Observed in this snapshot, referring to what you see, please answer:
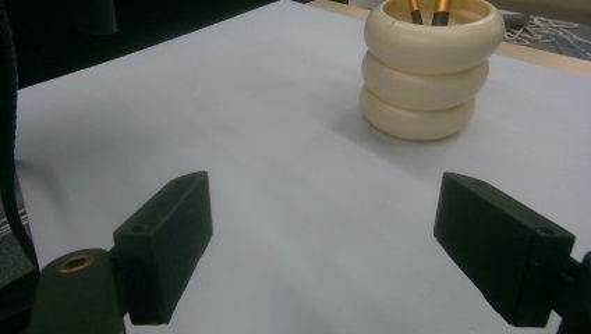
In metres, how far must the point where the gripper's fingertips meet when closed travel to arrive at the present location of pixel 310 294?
0.099

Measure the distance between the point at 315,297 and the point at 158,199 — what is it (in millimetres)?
130

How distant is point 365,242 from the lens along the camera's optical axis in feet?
0.667

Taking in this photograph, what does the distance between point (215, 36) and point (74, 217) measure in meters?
0.351

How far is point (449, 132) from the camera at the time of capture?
0.260m

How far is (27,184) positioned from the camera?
269mm

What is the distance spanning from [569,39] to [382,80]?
2167 millimetres

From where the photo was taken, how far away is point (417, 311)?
6.69 inches

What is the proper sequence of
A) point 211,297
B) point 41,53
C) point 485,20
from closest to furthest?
point 211,297 < point 485,20 < point 41,53

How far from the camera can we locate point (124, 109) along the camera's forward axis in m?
0.347

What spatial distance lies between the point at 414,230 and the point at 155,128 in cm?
26.6

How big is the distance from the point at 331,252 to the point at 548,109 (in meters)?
0.264

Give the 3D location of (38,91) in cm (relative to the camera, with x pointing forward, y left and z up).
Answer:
(39.3, 33.5, 9.9)

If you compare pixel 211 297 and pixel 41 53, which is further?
pixel 41 53

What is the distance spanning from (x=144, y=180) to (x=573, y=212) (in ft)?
1.074

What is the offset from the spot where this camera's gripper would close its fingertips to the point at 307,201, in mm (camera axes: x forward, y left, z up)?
(120, -1, -20)

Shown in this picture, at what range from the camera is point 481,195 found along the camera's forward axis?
81 millimetres

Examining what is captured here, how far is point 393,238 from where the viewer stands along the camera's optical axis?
20.4 centimetres

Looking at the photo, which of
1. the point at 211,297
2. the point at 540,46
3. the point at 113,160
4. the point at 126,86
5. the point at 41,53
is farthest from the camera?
the point at 540,46

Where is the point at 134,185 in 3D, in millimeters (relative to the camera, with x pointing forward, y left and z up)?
(259, 138, -16)

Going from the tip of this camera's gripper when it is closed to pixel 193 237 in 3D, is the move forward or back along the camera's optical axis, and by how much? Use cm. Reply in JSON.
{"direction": "back", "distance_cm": 2.6}

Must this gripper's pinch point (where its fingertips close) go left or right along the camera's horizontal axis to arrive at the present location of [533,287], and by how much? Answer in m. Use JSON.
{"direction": "right", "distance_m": 0.045}

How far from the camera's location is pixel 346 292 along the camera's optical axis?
18.0cm

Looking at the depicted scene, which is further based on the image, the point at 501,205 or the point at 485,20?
the point at 485,20

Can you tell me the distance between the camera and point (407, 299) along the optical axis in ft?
0.572

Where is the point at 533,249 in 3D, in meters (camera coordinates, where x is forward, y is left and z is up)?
(0.066, -0.052, -0.018)
